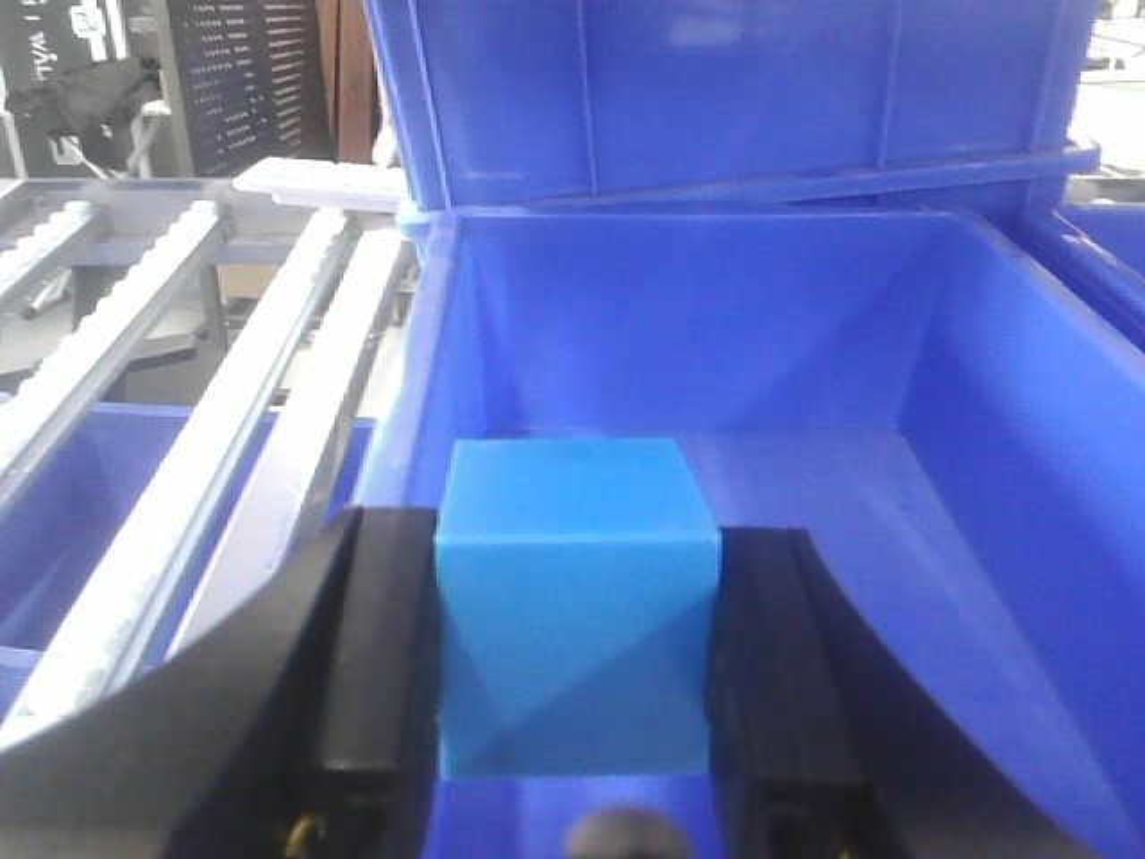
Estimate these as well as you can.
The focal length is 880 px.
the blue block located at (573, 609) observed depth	11 centimetres
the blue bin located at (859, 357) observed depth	62 centimetres
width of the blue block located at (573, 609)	3 centimetres
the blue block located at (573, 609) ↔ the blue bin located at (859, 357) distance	56 centimetres
